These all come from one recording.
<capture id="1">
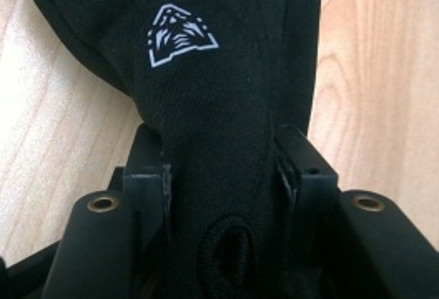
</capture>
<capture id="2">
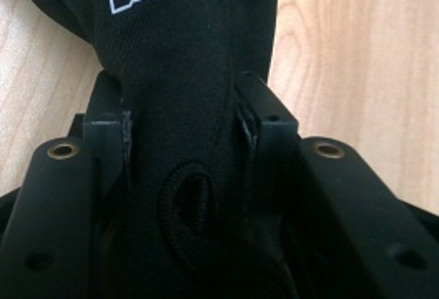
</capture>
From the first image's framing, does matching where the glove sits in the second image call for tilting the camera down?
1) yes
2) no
1)

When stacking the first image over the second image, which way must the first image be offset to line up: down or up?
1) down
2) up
2)

